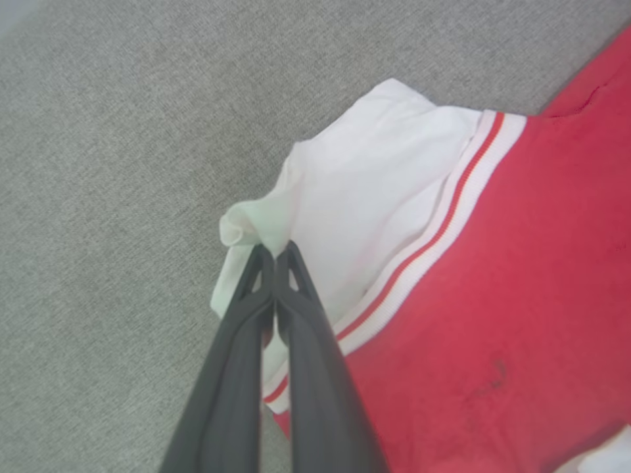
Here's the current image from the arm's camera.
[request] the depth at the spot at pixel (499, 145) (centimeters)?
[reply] about 15.4 cm
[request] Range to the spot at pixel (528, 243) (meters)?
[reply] about 0.156 m
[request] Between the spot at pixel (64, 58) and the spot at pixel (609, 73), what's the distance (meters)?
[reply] about 0.277 m
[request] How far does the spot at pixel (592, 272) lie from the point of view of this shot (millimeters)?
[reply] about 161 mm
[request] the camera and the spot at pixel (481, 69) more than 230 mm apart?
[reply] no
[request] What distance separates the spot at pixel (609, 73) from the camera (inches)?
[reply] about 6.4 in
